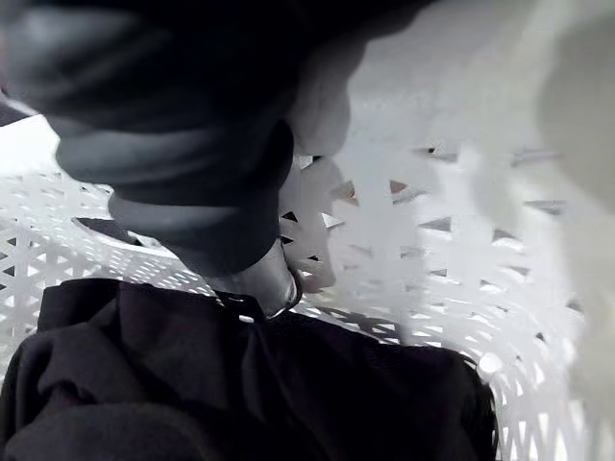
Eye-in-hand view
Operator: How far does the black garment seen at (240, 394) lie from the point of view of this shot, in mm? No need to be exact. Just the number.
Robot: 136
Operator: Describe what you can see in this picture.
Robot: A dark, ridged gripper finger reaches down into a white plastic basket with cut-out holes, where a dark piece of fabric is lying.
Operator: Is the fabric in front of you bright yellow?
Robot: No, the fabric is very dark, close to black.
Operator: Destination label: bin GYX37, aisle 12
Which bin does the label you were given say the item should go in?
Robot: The label says it should go in bin GYX37.
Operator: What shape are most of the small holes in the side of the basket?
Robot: Most of the small holes are triangular.
